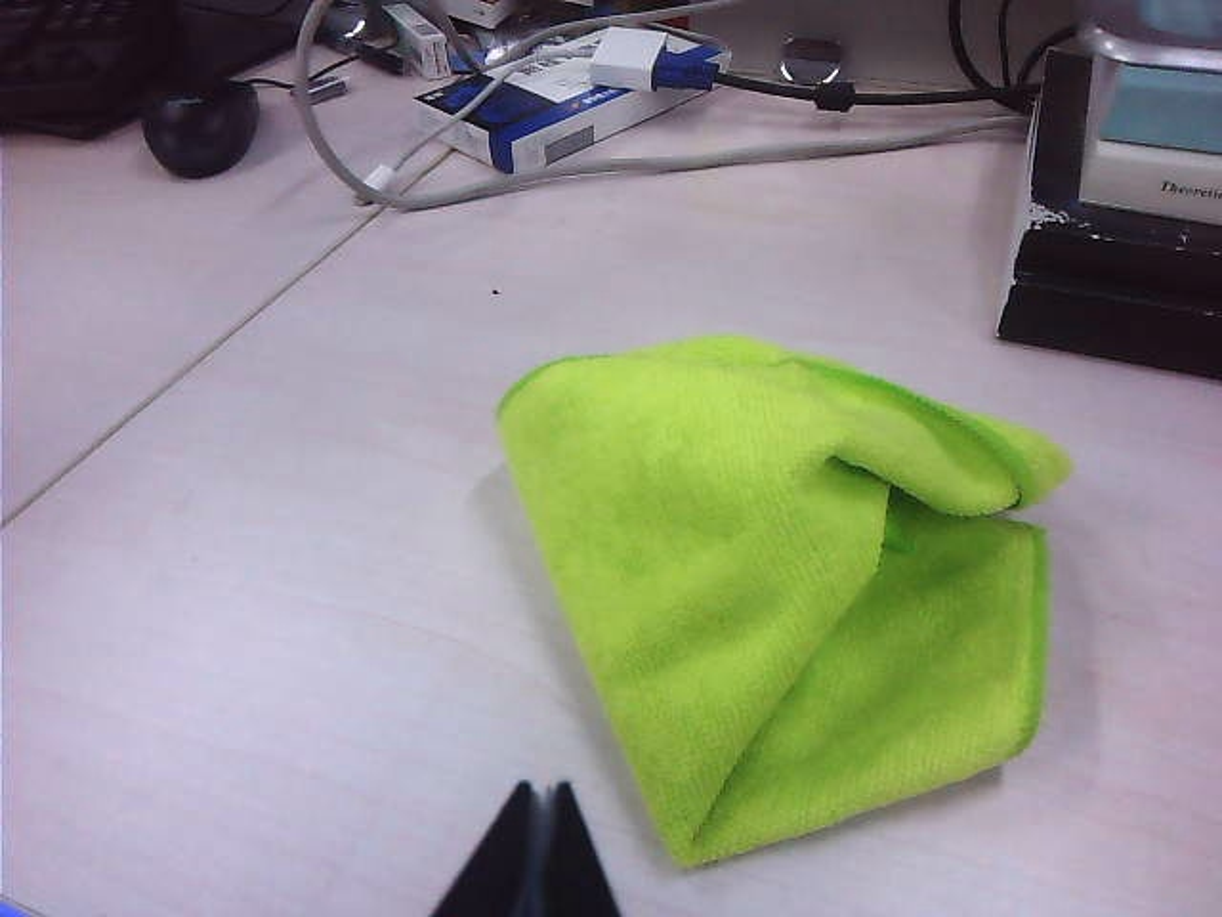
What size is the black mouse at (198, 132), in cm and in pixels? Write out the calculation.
True size ≈ 6.4 cm
Endpoints: (147, 143), (256, 121)
Size in pixels = √((256 − 147)² + (143 − 121)²) = 111 px
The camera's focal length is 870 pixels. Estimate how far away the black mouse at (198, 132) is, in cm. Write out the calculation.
Depth = focal length × true size / size in pixels = 870 × 6.4 / 111 = 50.2 cm
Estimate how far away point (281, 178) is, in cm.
51.3
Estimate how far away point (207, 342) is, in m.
0.391
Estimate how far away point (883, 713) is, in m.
0.234
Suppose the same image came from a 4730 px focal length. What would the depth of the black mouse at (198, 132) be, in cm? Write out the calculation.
Depth = focal length × true size / size in pixels = 4730 × 6.4 / 111 = 272.7 cm
